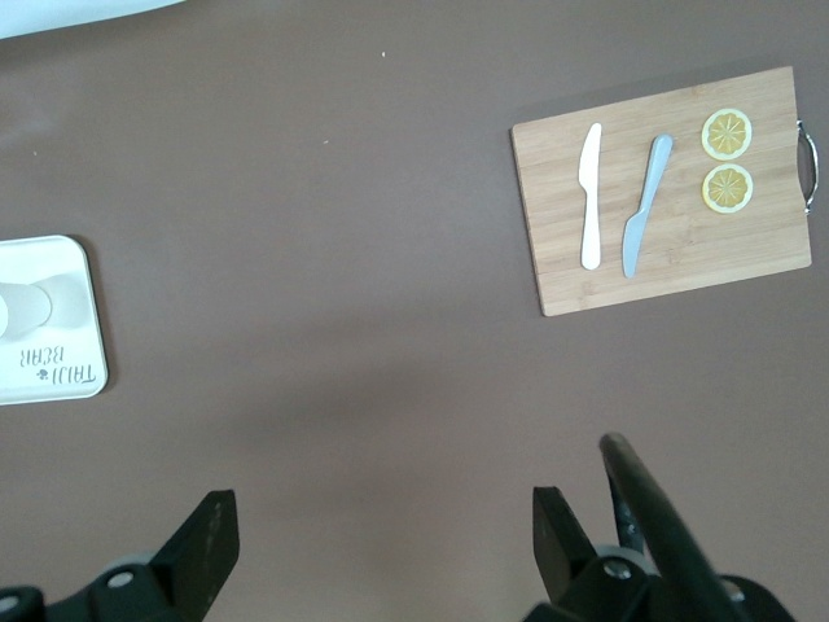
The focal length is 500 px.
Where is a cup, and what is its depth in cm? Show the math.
Pixel: (23, 303)
Edge pixels: (25, 285), (25, 331)
Span in pixels = 331 - 285 = 46 px
Actual span ≈ 6.1 cm
Depth = focal length * actual span / span in pixels = 500 * 6.1 / 46 = 66.3 cm
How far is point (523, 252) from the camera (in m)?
0.63
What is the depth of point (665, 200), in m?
0.60
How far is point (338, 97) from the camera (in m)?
0.62
